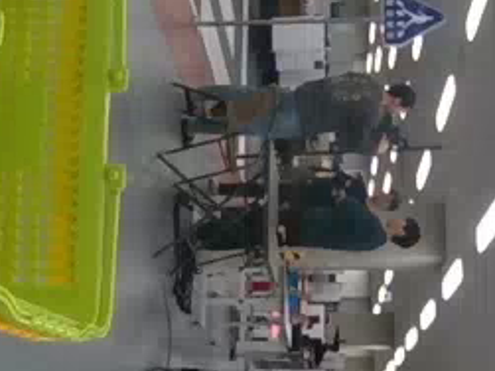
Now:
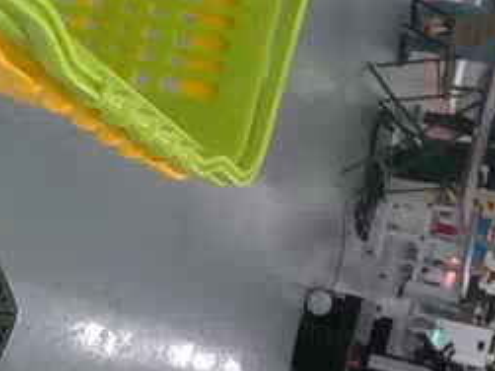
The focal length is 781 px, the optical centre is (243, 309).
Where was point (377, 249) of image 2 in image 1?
[202, 319]
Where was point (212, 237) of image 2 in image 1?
[46, 344]
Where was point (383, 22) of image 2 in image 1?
[162, 113]
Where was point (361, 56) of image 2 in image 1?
[149, 147]
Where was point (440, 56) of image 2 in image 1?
[221, 135]
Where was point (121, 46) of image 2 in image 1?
[0, 260]
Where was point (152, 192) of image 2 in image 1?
out of view
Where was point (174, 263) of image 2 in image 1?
out of view
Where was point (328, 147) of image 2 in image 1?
[136, 236]
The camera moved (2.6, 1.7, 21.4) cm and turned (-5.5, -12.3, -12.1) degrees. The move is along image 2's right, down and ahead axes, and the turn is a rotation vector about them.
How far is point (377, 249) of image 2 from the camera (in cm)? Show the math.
In image 1: (202, 319)
Lens distortion: small
With the camera's turn undone = (202, 319) rotated by (5.5, 12.3, 12.1) degrees = (377, 253)
Disparity in y = 253 - 249 = 4 px, too small to triangulate
Depth: about 613.3 cm
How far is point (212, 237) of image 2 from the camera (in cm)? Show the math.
In image 1: (46, 344)
Lens distortion: small
With the camera's turn undone = (46, 344) rotated by (5.5, 12.3, 12.1) degrees = (221, 246)
Disparity in x = 221 - 212 = 9 px, too small to triangulate
Depth: about 291.1 cm
